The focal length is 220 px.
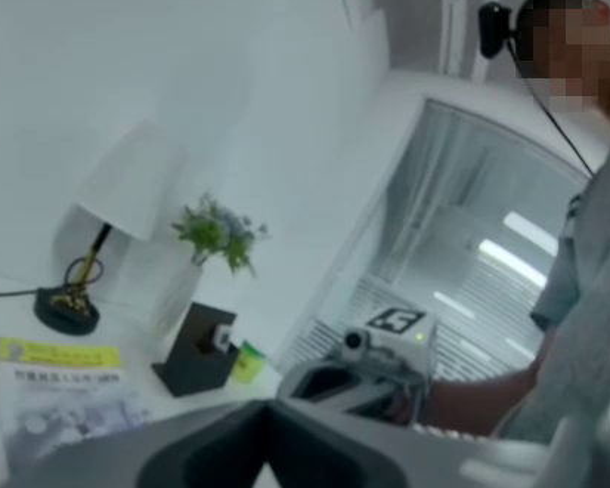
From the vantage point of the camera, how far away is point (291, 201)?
90.2cm

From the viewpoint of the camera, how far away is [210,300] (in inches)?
29.41

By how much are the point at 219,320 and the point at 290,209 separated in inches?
22.91

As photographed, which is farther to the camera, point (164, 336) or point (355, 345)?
point (164, 336)

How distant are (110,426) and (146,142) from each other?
0.40 meters

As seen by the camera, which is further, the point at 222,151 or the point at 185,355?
the point at 222,151

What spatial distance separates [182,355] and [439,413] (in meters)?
0.39

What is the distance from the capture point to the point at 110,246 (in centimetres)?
38.7

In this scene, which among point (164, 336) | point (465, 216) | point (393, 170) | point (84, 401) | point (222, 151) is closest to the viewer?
point (84, 401)

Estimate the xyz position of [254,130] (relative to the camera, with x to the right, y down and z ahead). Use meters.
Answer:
(-0.136, -0.336, 0.629)

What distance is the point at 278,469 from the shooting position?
0.227 ft

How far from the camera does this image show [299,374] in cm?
16.9

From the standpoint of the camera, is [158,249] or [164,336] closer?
[164,336]

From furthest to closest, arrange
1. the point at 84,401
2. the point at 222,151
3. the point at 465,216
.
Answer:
the point at 465,216, the point at 222,151, the point at 84,401

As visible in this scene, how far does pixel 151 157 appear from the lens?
0.982 ft

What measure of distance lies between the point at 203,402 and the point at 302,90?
36.92 inches

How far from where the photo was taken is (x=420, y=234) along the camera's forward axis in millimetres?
909

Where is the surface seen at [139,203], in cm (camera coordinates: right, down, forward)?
(-25.5, -7.6, 29.6)

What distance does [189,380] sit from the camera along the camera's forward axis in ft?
0.99

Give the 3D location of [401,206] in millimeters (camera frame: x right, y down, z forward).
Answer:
(419, -171, 981)

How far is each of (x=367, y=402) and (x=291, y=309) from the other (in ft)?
2.39

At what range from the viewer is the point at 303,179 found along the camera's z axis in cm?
91.1

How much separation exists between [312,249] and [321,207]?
19.5 centimetres
